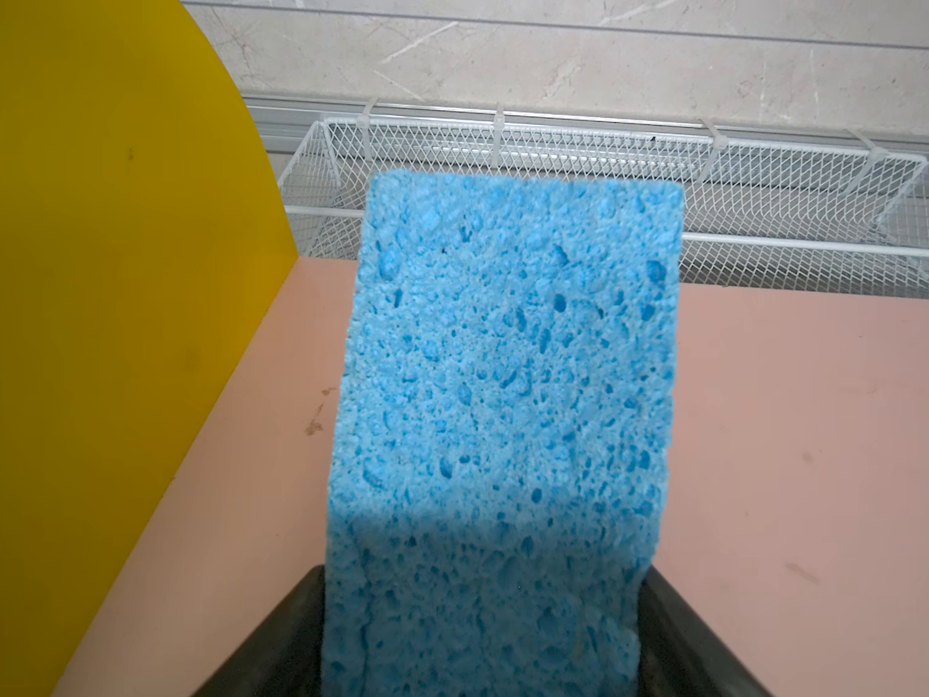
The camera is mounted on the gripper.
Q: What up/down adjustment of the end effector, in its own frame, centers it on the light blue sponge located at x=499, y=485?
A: 0.035m up
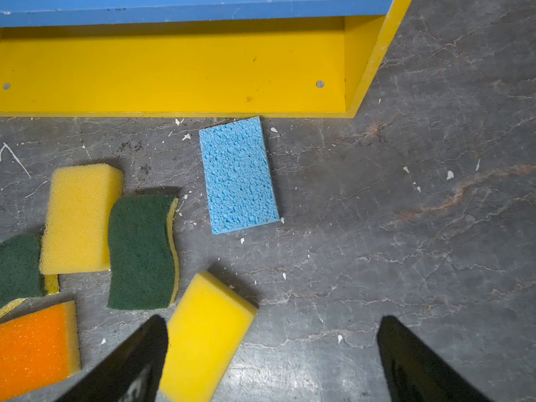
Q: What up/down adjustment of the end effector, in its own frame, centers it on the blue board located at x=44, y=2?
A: 0.125m up
